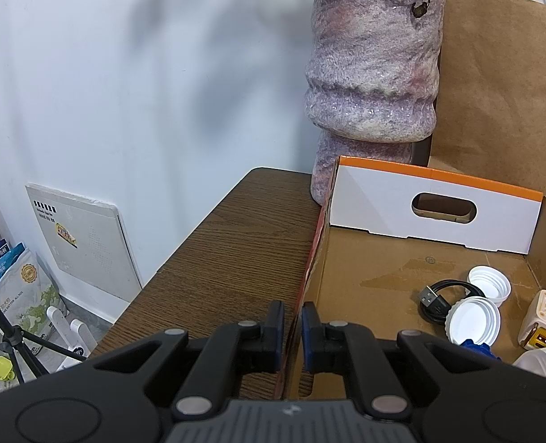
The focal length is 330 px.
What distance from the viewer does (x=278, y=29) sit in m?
0.381

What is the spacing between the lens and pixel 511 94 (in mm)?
259

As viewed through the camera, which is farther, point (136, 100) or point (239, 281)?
point (136, 100)

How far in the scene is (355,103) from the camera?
270mm

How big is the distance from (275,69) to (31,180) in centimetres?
81.0

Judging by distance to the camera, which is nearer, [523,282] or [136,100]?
[523,282]

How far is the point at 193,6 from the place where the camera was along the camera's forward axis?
39.7cm

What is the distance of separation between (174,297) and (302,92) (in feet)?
0.990

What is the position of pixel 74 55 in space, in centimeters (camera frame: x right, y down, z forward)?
(-39.3, -32.3, 51.1)

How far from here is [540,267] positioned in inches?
10.00

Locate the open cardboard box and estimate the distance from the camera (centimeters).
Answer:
(367, 259), 29.3 centimeters

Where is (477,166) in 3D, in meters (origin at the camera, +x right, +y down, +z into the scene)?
(0.222, -0.061, 0.312)

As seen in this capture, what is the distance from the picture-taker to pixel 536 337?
18.2cm

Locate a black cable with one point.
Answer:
(441, 301)

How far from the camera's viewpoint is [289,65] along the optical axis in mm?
403

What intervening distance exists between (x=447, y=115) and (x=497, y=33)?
0.111 meters

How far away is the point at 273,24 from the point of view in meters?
0.380

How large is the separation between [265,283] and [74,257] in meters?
0.834

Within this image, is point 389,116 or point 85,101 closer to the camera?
point 389,116
